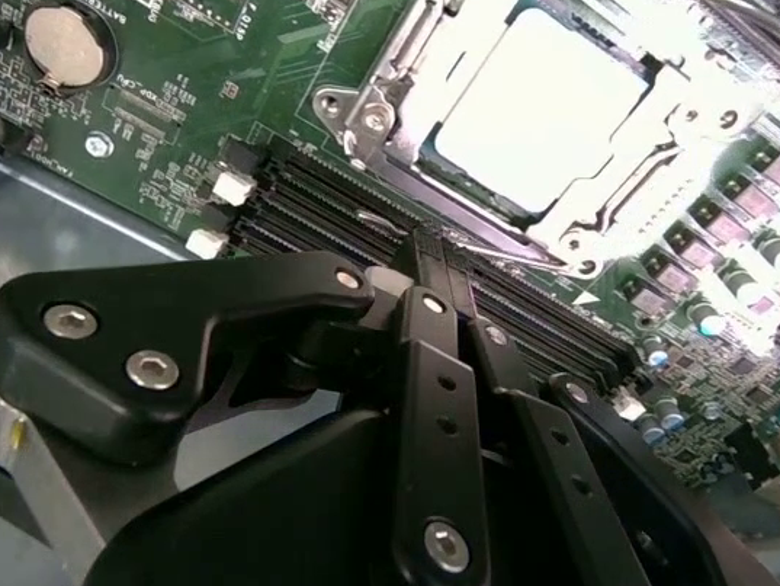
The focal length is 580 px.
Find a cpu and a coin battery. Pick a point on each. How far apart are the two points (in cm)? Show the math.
Cpu: pixel (546, 102), depth ~ 14.8 cm
Coin battery: pixel (68, 41), depth ~ 14.7 cm
Offset across the image ~ 12.4 cm
Depth offset = 14.8 - 14.7 = 0.1 cm
Straight-line distance = sqrt(offset across the image**2 + depth offset**2) = sqrt(12.4**2 + 0.1**2) = 12.4 cm
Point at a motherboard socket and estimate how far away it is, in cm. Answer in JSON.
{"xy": [359, 102], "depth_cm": 15.4}
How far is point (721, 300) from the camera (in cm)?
18.8
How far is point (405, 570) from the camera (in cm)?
5.9
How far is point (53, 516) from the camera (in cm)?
6.9
